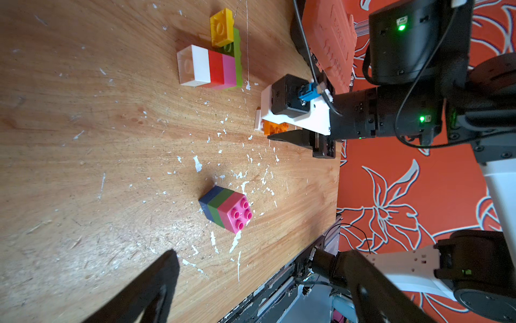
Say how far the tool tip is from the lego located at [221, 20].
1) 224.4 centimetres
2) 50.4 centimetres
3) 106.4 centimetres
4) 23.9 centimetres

4

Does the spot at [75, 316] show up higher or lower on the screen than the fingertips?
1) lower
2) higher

1

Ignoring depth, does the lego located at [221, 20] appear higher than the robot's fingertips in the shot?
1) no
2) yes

2

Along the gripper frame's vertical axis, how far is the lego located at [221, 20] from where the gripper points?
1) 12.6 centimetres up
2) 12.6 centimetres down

1

